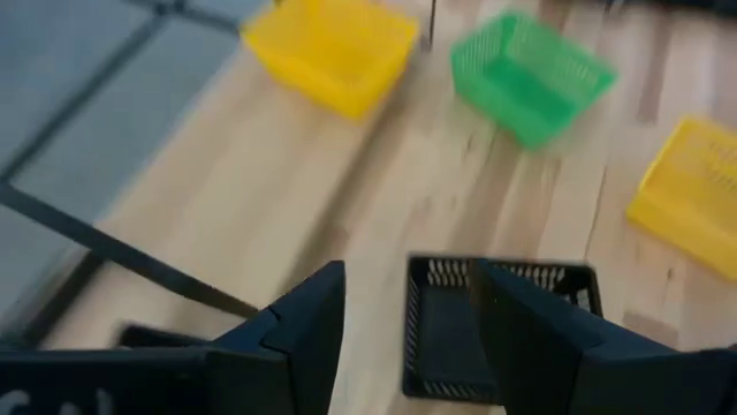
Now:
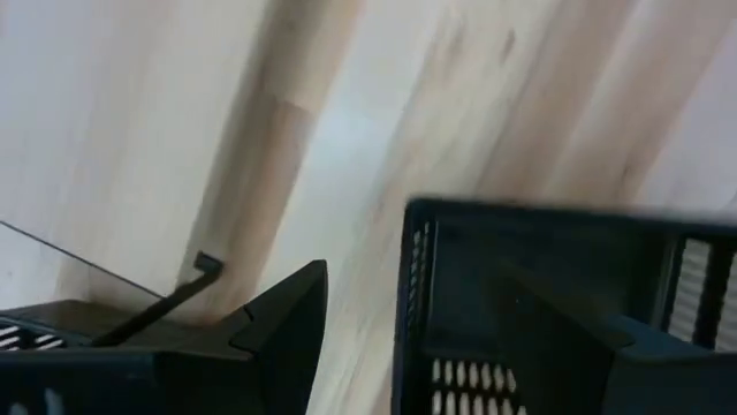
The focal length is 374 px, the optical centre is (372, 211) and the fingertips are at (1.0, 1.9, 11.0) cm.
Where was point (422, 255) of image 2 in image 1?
[417, 300]
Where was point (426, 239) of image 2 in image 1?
[420, 288]
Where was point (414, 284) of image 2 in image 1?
[413, 323]
